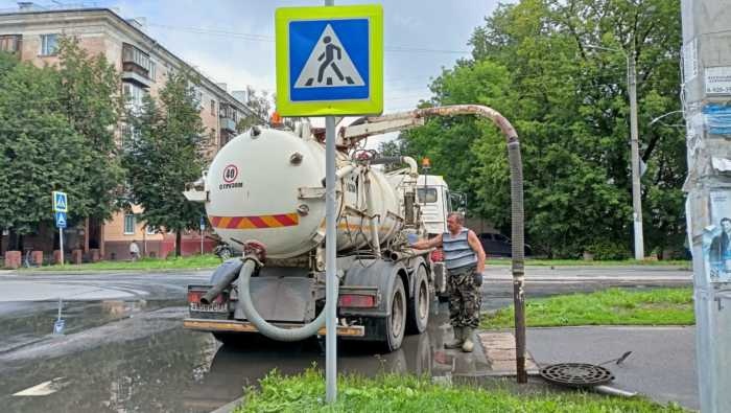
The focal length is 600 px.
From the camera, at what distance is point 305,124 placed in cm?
732

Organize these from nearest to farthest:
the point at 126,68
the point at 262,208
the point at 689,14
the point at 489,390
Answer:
the point at 689,14 → the point at 489,390 → the point at 262,208 → the point at 126,68

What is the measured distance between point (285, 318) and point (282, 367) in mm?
578

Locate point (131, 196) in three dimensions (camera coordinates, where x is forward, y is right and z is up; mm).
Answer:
(35656, -14021, 625)

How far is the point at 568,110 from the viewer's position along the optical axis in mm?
29656

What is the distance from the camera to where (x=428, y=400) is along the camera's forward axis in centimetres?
444

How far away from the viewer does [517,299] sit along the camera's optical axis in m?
5.96

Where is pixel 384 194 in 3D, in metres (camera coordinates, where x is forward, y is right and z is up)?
(9.16, 0.30, 0.18)

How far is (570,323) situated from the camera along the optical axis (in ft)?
28.5

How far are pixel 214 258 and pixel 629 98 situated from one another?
22032 millimetres

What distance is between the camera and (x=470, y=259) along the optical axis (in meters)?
7.64

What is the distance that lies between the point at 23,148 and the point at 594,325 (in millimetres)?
30490

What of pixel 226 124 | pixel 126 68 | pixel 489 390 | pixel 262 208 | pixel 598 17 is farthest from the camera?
pixel 226 124

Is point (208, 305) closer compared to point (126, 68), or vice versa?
point (208, 305)

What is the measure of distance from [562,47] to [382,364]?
27341 mm

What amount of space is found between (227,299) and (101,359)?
6.06ft

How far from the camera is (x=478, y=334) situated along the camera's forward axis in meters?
8.48

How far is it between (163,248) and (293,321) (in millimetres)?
38203

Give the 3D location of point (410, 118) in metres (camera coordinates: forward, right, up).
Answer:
(9.85, 0.75, 1.45)

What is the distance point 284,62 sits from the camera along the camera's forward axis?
4246 mm

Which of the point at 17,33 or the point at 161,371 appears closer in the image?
the point at 161,371

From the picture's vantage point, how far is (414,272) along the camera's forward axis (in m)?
8.91

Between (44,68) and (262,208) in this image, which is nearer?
(262,208)
